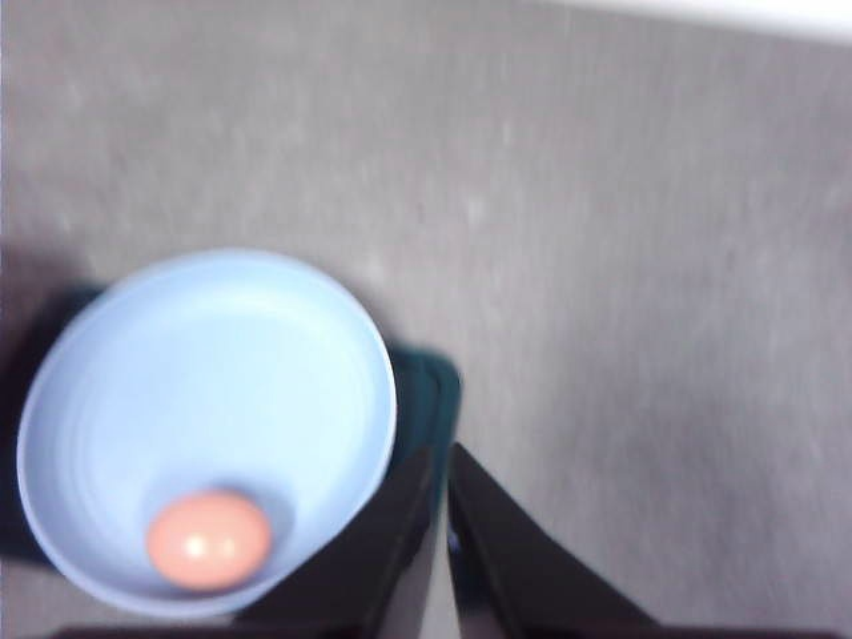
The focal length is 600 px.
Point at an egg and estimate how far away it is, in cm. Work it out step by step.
Pixel: (208, 539)
Opposite edges: (147, 540), (270, 540)
Size in pixels = 270 - 147 = 123 px
Actual size ≈ 5.7 cm
Depth = focal length × actual size / size in pixels = 600 × 5.7 / 123 = 27.8 cm
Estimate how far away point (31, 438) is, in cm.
32.1
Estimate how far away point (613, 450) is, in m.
0.365
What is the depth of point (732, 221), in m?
0.465
